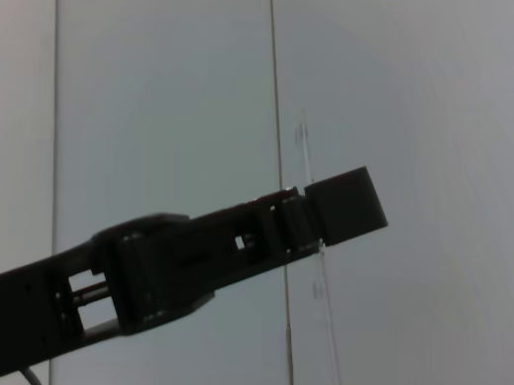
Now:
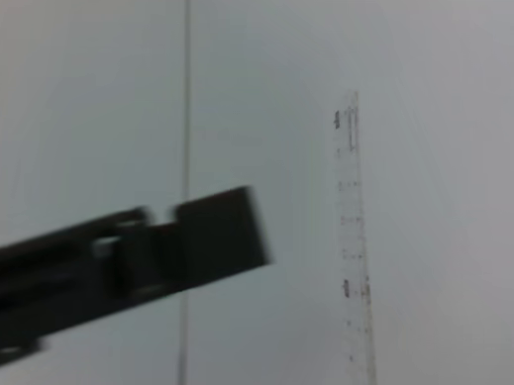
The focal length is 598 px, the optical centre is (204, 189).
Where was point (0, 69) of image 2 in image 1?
[99, 68]
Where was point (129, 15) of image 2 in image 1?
[221, 6]
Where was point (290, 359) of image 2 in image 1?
[405, 333]
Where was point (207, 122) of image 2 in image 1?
[306, 104]
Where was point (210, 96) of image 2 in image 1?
[308, 78]
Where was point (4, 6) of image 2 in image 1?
[99, 8]
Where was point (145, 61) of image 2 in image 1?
[239, 50]
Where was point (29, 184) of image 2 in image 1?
[132, 175]
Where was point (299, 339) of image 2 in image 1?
[414, 314]
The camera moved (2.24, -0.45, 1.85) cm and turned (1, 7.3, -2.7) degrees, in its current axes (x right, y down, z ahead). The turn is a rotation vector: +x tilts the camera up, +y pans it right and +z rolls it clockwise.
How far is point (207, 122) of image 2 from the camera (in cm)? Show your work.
In image 1: (306, 104)
Lens distortion: small
Corrected for the turn = (306, 104) rotated by (-1, -7.3, 2.7) degrees = (232, 119)
Disparity in x = 232 - 207 = 25 px
Pixels from centre = 232 - 204 = 28 px
Depth = (focal length × move right - pixels from centre × move ahead) / disparity = (598 × 2.24 - 28 × 1.85) / 25 = (1339.52 - 51.8) / 25 = 1287.72 / 25 = 51.5 cm
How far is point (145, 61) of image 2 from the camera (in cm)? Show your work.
In image 1: (239, 50)
Lens distortion: small
Corrected for the turn = (239, 50) rotated by (-1, -7.3, 2.7) degrees = (169, 61)
Disparity in x = 169 - 145 = 24 px
Pixels from centre = 169 - 204 = -35 px
Depth = (focal length × move right - pixels from centre × move ahead) / disparity = (598 × 2.24 - (-35) × 1.85) / 24 = (1339.52 - (-64.75)) / 24 = 1404.27 / 24 = 58.5 cm
